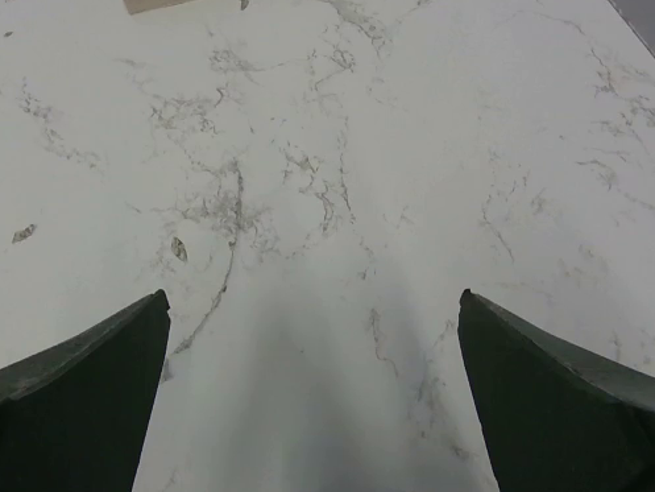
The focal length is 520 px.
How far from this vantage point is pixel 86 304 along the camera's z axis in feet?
0.712

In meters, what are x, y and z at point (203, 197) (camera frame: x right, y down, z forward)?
(-0.059, -0.023, 0.244)

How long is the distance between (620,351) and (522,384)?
0.130m

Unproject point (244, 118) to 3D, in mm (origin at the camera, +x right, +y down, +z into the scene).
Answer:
(-44, -67, 269)

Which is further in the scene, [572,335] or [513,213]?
[513,213]

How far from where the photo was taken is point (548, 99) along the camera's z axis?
277mm

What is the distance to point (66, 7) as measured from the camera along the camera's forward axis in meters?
0.313

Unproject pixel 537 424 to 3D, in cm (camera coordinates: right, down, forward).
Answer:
(4.0, 3.4, 10.0)

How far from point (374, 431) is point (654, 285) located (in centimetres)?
13.8

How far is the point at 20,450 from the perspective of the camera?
7.6cm

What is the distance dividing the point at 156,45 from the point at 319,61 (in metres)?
0.097

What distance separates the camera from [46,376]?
3.50 inches

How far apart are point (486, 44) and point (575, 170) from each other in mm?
97

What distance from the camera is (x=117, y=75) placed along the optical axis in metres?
0.284

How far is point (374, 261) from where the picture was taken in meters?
0.229

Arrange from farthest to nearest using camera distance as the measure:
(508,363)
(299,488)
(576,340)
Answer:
1. (576,340)
2. (299,488)
3. (508,363)

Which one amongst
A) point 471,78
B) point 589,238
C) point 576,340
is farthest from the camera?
point 471,78

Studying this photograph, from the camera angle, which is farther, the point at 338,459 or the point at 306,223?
the point at 306,223

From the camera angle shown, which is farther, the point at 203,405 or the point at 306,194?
the point at 306,194

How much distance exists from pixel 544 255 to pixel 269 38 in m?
0.194

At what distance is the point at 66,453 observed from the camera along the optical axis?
9.0cm

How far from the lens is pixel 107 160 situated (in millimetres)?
255

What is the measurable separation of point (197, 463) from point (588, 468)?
145mm
